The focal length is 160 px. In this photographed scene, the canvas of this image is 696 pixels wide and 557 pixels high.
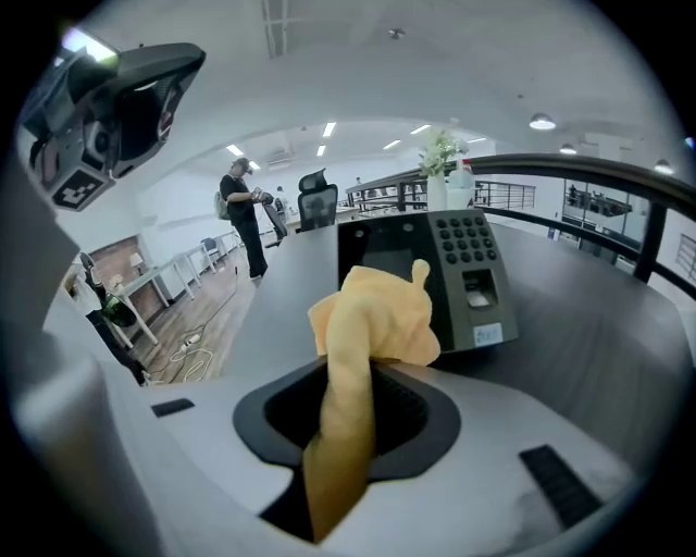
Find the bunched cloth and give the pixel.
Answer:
(375, 317)

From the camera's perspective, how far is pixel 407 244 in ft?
0.484

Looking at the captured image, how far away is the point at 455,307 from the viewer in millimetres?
125

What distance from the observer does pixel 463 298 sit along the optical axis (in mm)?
124

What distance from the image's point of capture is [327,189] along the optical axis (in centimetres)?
124.1

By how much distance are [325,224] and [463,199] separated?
42.83 inches

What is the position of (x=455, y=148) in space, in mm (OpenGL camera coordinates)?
(331, 399, -386)

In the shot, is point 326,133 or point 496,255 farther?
point 326,133

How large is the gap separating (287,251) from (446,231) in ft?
1.720

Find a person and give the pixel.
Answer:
[245, 219]

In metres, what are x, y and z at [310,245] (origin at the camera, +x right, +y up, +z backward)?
(-0.140, 0.112, -0.583)

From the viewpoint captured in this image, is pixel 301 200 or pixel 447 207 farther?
pixel 301 200

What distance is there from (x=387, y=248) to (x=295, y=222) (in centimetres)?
159.4

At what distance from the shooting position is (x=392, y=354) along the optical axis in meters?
0.097

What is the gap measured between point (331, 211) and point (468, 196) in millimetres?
1038

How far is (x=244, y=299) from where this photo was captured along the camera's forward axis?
2.110m

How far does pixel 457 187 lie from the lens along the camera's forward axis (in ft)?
1.335

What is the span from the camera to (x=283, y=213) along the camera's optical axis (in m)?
4.854

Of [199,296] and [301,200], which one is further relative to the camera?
[199,296]
